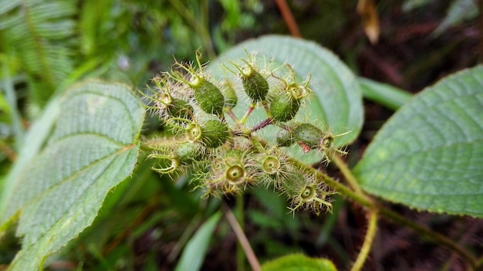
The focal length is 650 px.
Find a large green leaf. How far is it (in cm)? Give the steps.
Location: (323, 82)
Edge pixels: (238, 45), (362, 122)
Span in pixels = sqrt((362 - 238)^2 + (122 - 45)^2) = 146 px
True span ≈ 4.0 cm
Depth = focal length * true span / span in pixels = 650 * 4.0 / 146 = 17.8 cm
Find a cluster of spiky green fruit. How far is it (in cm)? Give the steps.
Location: (231, 135)
Edge pixels: (146, 95), (333, 192)
Span in pixels = sqrt((333 - 146)^2 + (192 - 95)^2) = 211 px
True span ≈ 4.2 cm
Depth = focal length * true span / span in pixels = 650 * 4.2 / 211 = 12.9 cm
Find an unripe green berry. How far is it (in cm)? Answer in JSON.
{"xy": [254, 83], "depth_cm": 13.0}
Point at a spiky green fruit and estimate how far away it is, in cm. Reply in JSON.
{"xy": [207, 96], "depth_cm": 12.9}
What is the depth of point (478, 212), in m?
0.13
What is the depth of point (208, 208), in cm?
24.2
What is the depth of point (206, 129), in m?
0.12
